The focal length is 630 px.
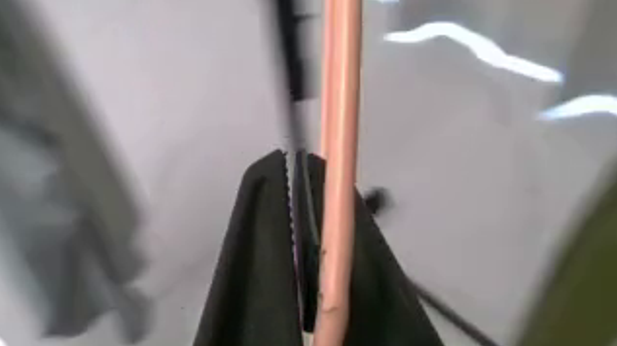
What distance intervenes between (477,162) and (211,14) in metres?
0.85

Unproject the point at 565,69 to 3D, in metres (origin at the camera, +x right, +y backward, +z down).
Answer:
(0.548, -1.426, -0.224)

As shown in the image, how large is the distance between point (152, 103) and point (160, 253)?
446mm

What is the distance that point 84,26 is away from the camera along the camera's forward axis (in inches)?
70.72

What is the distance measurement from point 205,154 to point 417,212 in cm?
50.0

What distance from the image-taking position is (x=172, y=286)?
4.125 ft

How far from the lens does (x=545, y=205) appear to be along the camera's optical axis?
4.277ft

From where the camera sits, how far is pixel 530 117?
143.8cm

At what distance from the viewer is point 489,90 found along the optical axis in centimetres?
149.5

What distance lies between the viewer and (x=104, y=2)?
6.065ft

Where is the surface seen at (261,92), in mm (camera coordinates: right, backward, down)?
(-119, -1560, -199)

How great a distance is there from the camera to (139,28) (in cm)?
176.2

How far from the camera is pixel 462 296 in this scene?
1202mm

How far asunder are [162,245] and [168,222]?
2.39 inches

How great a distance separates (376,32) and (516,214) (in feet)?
2.00

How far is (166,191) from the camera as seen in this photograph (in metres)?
1.41

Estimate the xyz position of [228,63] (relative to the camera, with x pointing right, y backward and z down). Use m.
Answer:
(-0.211, -1.634, -0.285)
